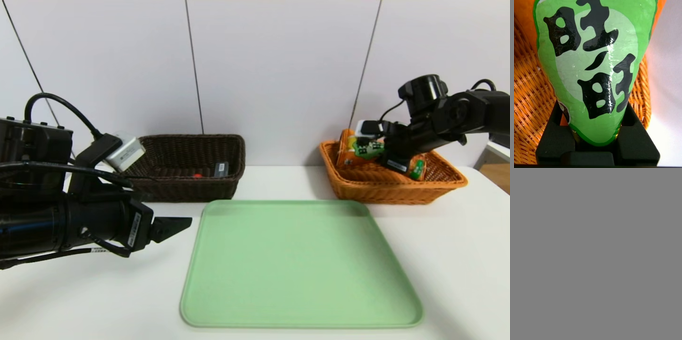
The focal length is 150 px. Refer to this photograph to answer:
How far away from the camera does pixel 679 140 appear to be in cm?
30.6

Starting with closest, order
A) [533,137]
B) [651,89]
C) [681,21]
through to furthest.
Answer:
[681,21] → [533,137] → [651,89]

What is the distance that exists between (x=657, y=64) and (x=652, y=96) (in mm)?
62

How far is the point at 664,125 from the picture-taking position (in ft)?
0.931

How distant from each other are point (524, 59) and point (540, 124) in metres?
0.087

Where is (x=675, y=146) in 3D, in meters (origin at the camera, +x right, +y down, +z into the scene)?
(0.153, 0.125, 0.326)

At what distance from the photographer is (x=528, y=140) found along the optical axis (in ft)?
0.601

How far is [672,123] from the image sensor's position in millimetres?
274

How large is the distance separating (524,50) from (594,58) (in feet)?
0.407

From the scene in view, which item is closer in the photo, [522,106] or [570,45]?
[570,45]

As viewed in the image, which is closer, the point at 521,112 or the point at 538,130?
the point at 521,112

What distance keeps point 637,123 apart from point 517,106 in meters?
0.136

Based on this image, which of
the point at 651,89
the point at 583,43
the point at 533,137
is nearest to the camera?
the point at 583,43

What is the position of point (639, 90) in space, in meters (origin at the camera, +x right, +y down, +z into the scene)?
(0.053, 0.009, 0.209)

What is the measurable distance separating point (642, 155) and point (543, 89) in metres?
0.143

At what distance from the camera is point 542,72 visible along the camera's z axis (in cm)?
17.3

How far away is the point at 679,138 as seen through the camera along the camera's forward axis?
0.302m

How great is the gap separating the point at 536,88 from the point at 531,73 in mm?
19

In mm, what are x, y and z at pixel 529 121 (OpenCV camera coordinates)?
(-85, 47, 176)

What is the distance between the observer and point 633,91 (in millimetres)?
213

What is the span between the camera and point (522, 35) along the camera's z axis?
14.4 centimetres

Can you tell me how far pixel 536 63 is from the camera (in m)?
0.163

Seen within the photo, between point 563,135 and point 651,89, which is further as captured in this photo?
point 651,89
